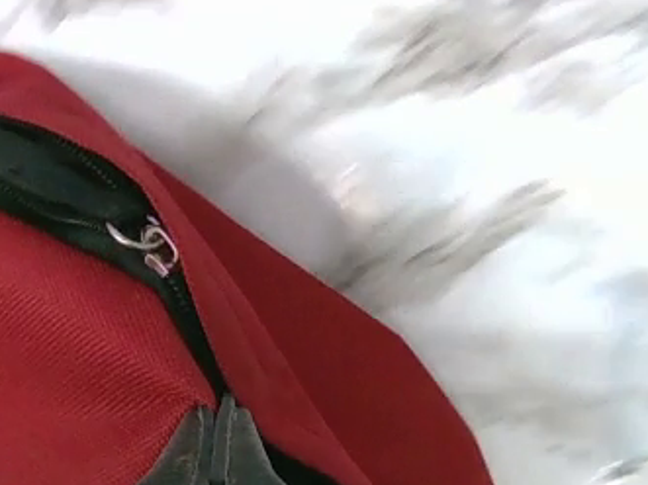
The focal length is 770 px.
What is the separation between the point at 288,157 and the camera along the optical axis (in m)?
0.24

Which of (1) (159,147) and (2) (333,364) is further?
(1) (159,147)

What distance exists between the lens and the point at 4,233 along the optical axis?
0.21m

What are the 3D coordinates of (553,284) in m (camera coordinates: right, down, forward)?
(0.065, 0.012, 0.226)

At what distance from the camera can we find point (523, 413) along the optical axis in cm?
22.9

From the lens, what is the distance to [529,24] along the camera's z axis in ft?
0.73

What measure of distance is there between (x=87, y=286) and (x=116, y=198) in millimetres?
26

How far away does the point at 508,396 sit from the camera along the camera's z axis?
23.0 centimetres

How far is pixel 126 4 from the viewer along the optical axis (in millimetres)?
249

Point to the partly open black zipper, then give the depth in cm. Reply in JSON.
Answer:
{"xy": [81, 202], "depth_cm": 21.3}

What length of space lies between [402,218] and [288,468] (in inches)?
3.51

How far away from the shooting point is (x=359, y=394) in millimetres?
213

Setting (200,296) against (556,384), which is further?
(556,384)

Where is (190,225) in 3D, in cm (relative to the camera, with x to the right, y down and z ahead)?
(-3.5, -0.4, 20.1)

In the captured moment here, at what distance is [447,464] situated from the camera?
214mm

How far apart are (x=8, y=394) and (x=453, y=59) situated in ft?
0.53

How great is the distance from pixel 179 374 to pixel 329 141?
86mm

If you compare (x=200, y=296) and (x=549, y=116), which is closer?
(x=200, y=296)
